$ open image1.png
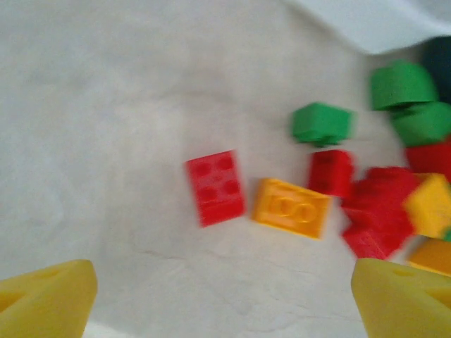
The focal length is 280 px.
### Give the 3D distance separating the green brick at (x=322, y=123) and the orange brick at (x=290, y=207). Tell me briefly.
approx 6 centimeters

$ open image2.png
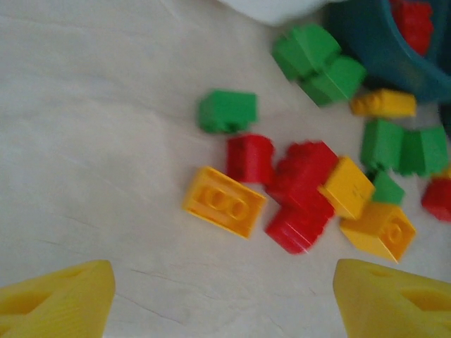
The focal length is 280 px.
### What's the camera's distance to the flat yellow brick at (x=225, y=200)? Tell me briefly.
Estimated at 18 centimeters.

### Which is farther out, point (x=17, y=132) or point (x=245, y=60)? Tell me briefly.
point (x=245, y=60)

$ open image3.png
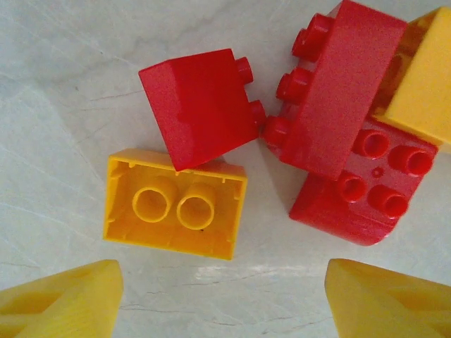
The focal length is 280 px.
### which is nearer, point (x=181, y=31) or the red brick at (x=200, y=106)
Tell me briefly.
the red brick at (x=200, y=106)

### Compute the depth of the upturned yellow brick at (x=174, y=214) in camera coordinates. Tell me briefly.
Approximately 11 centimeters.

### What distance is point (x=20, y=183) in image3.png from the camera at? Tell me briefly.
12 centimeters, roughly.

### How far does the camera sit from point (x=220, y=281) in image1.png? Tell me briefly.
I'd say 20 centimeters.

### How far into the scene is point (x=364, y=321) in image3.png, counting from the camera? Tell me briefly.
Its depth is about 7 centimeters.

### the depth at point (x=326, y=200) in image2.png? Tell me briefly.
Approximately 21 centimeters.

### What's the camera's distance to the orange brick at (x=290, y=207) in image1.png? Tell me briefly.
That's 19 centimeters.

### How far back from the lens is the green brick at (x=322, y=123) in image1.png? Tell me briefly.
About 18 centimeters from the camera.

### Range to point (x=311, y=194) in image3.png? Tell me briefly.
The camera is 10 centimeters from point (x=311, y=194) in image3.png.

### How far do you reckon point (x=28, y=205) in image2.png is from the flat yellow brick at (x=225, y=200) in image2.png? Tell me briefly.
Somewhere around 12 centimeters.

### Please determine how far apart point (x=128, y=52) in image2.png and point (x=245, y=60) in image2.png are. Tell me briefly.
9 centimeters or so.

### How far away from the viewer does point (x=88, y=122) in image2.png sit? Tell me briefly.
Approximately 17 centimeters.

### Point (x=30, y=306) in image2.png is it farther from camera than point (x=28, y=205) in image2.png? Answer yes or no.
no

